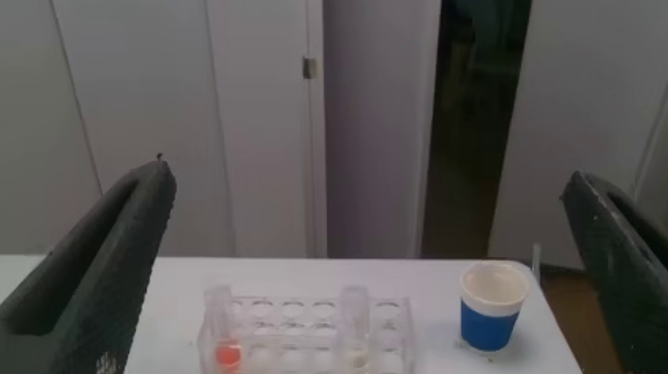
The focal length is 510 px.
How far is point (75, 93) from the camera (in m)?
1.431
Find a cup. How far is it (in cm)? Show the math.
Position in the image: (493, 281)
Endpoints: (495, 262), (495, 349)
Apparent span = 349 - 262 = 87 px
Actual span ~ 10.2 cm
Distance from the camera = focal length * actual span / apparent span = 510 * 10.2 / 87 = 59.8 cm
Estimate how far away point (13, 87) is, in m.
1.367
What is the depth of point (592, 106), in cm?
150.4
